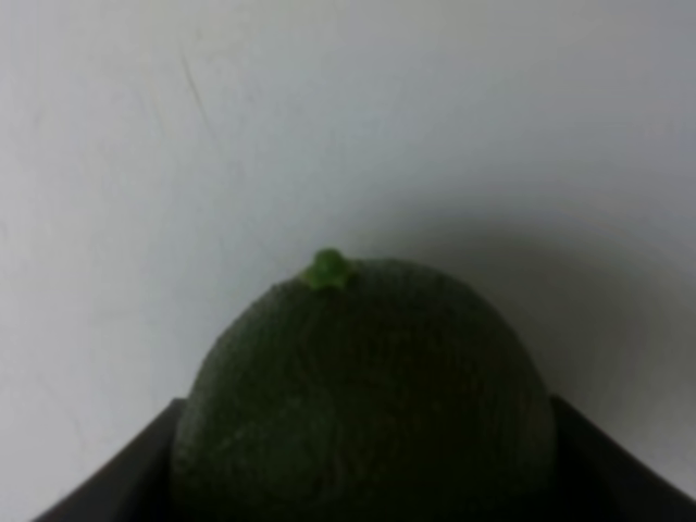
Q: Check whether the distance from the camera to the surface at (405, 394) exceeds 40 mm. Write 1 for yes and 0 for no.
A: 1
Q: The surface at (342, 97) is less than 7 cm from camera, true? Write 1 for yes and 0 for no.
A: 0
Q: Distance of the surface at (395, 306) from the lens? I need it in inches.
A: It's roughly 3.4 in from the lens.
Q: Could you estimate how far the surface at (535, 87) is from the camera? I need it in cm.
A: Close to 11.5 cm.
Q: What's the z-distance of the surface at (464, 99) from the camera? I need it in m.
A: Around 0.117 m.
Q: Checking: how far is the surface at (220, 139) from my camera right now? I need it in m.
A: Depth: 0.127 m.
